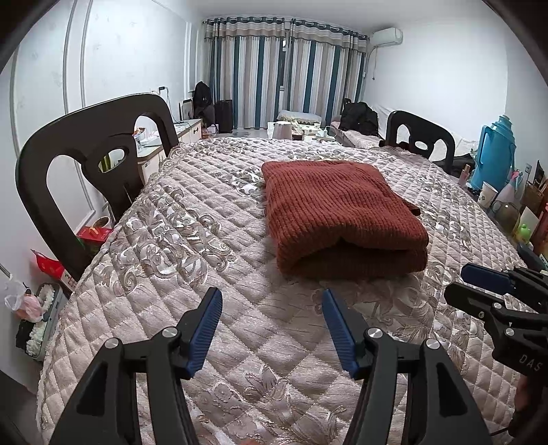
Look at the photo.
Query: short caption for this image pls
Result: Folded rust-brown garment on quilted cover
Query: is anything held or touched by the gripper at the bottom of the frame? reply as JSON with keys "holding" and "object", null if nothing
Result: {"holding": false, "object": null}
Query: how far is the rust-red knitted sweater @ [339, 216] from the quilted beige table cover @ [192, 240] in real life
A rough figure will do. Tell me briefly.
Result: roughly 16 centimeters
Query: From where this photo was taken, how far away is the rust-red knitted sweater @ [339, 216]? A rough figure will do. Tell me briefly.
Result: 16 centimeters, roughly.
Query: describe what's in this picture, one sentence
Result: A folded reddish-brown garment lies on a quilted beige cover in a white-walled room with striped curtains, dark curved chair backs and assorted clutter, with black gripper fingers in the foreground.
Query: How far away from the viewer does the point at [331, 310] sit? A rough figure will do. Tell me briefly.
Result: Maybe 10 centimeters.
